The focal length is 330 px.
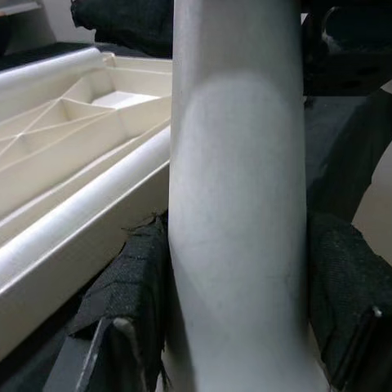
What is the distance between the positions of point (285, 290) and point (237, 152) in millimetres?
34

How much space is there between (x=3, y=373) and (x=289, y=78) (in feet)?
0.60

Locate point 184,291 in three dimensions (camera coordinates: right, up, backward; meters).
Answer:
(-0.003, -0.023, -0.080)

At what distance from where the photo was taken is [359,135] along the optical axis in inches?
14.14

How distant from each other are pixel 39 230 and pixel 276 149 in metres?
0.15

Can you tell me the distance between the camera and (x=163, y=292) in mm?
82

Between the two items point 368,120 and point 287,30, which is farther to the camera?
point 368,120

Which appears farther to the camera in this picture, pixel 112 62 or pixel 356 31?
pixel 112 62

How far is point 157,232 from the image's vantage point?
0.287 feet

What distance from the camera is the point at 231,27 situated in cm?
7.9

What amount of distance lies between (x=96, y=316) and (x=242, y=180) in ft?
0.14

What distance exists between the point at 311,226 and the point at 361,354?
0.03 m

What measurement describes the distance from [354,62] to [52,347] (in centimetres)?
18.4

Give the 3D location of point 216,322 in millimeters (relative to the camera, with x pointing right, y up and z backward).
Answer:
(5, -29, -75)

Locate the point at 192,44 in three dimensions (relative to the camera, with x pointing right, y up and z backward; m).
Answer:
(-0.001, 0.039, -0.084)

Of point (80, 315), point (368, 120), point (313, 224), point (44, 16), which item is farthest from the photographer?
point (44, 16)

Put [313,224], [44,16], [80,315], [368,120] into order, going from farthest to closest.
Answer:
1. [44,16]
2. [368,120]
3. [313,224]
4. [80,315]

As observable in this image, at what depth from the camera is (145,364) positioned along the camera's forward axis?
0.216 ft

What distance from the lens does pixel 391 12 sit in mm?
75

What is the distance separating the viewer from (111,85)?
47.6 centimetres

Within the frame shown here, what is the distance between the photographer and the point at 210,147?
7.9 cm

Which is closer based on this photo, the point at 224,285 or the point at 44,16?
the point at 224,285

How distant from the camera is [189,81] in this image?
0.08m
